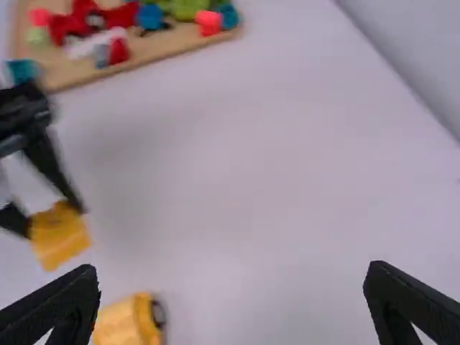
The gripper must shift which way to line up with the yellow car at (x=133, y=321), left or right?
Left
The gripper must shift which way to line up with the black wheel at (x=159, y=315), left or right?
Left
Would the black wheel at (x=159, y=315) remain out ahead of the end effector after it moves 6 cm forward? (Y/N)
Y
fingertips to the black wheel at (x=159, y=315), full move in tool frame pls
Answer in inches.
2.7 in left / 6.5 in down / 4.4 in forward
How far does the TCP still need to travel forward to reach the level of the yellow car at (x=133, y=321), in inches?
Roughly 3.7 in
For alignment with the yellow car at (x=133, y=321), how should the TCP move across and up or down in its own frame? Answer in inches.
3.4 in left / 5.8 in down
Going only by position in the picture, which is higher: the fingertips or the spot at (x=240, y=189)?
The spot at (x=240, y=189)
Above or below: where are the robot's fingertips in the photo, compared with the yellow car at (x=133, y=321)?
Above
